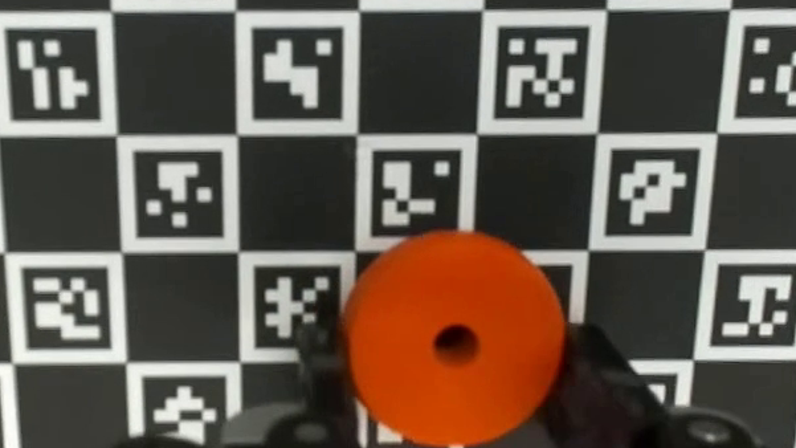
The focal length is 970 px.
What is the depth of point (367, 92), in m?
0.158
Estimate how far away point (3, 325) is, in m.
0.167
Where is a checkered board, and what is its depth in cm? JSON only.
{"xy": [52, 47], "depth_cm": 15.6}
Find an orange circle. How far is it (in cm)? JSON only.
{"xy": [452, 312], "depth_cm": 15.7}
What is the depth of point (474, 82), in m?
0.158
